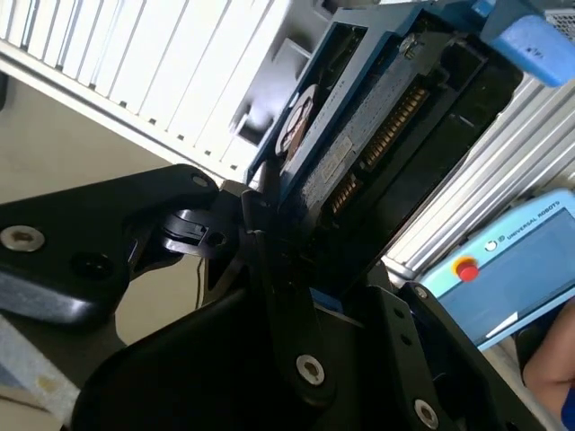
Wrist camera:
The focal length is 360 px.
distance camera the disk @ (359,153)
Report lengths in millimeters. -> 104 millimeters
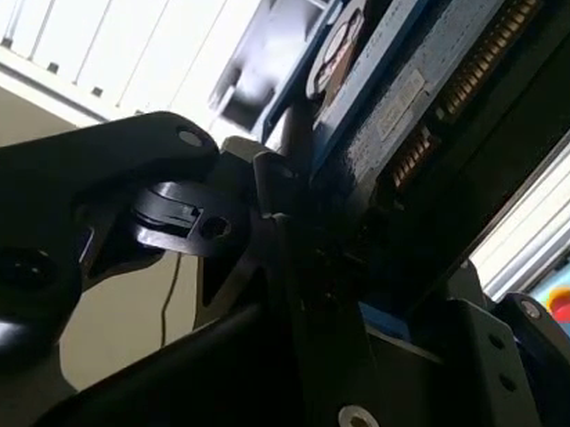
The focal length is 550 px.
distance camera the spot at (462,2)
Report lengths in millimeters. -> 104 millimeters
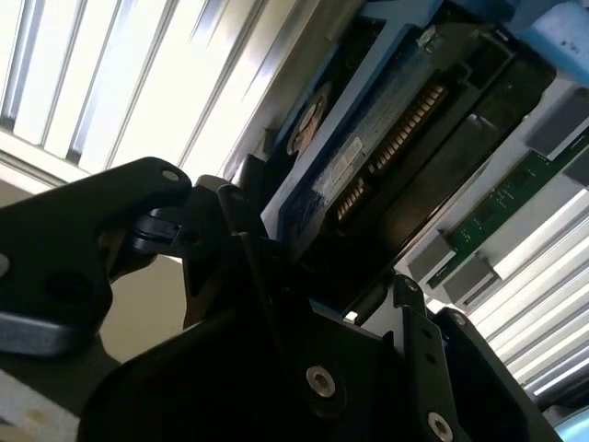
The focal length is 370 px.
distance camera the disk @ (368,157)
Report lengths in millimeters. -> 84 millimeters
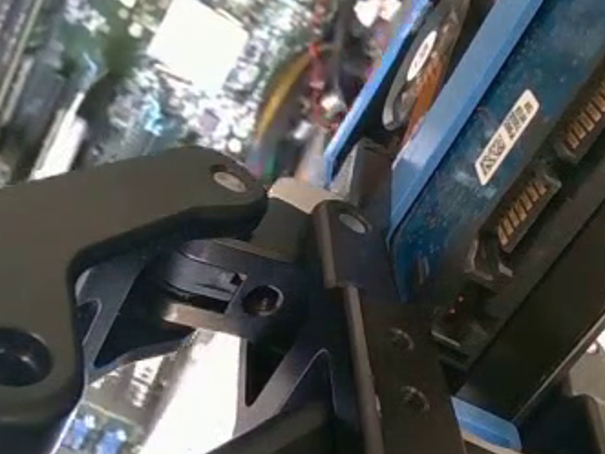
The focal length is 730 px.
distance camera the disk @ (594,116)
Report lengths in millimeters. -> 95 millimeters
